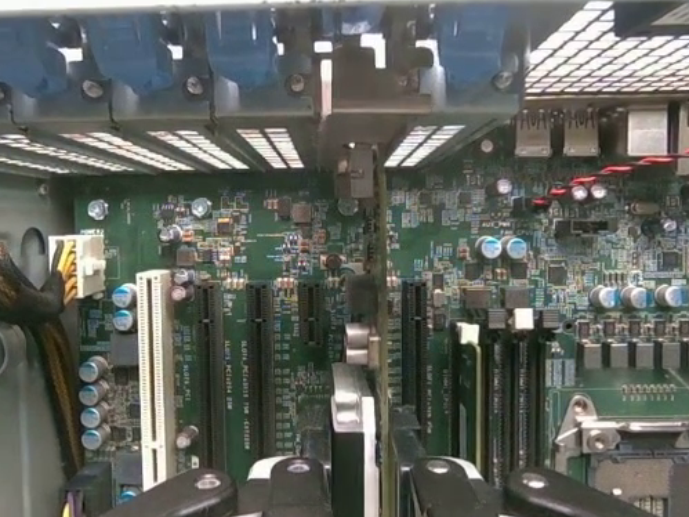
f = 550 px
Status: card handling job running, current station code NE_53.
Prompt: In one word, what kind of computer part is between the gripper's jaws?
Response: Card

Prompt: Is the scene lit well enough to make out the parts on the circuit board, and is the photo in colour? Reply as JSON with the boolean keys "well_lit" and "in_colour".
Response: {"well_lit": true, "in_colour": true}

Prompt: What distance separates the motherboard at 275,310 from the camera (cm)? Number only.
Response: 21.8

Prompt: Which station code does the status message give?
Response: The status message gives the station code NE_53.

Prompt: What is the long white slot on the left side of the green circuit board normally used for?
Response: It is used for plugging an expansion card into the computer.

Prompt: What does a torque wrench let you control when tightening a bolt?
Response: It lets you control how much turning force is applied to the bolt.

